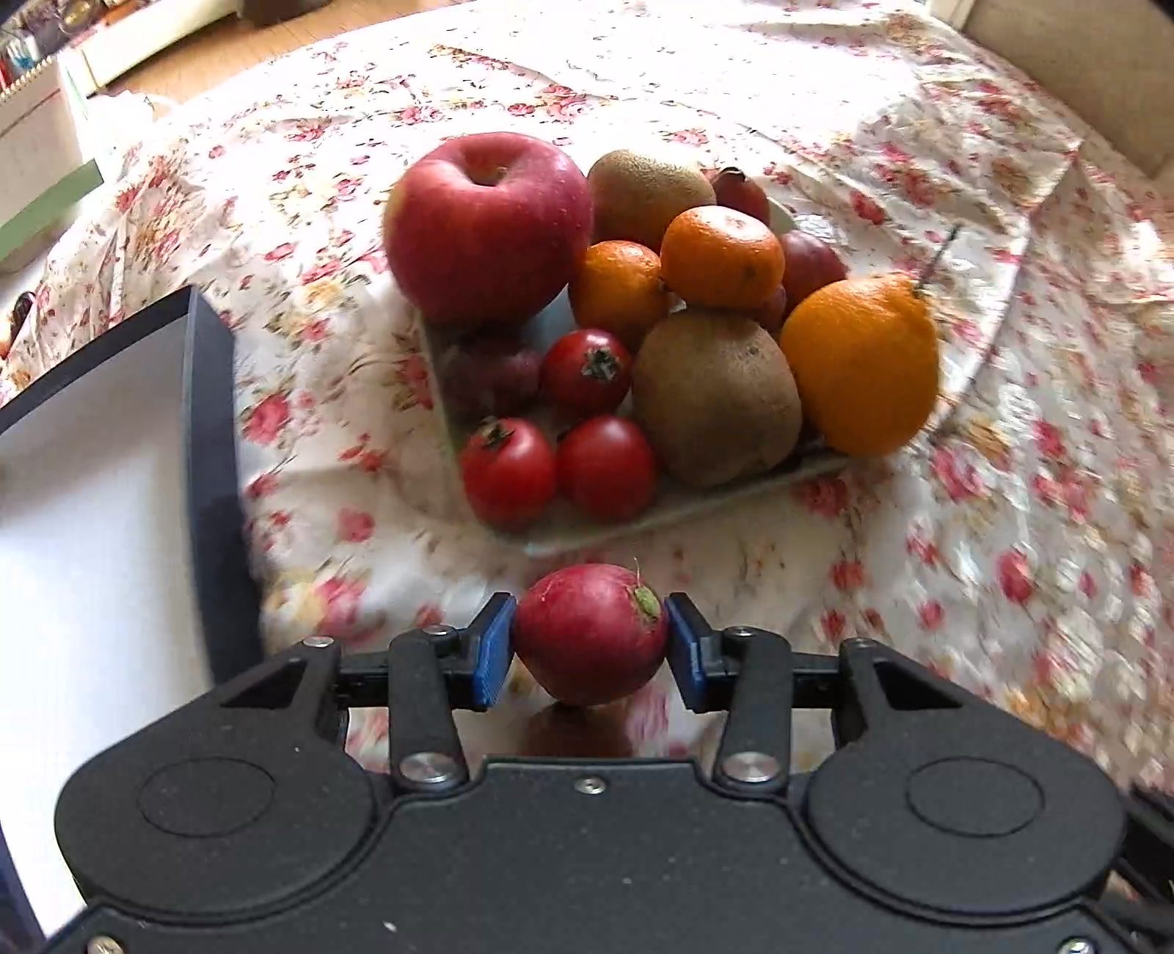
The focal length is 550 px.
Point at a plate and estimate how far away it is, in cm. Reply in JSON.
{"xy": [671, 499], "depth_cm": 19.1}
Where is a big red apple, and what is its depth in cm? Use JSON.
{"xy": [488, 229], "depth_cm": 14.9}
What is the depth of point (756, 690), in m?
0.078
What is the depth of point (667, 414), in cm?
17.4
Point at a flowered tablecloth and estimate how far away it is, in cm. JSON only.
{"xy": [1029, 469], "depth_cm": 20.6}
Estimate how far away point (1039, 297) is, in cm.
26.7
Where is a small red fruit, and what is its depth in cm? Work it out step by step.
Position in the image: (588, 633)
Opposite edges: (540, 580), (644, 685)
Size in pixels = sqrt((644 - 540)^2 + (685 - 580)^2) = 148 px
Real size: about 3.5 cm
Depth = focal length * real size / size in pixels = 550 * 3.5 / 148 = 13.0 cm
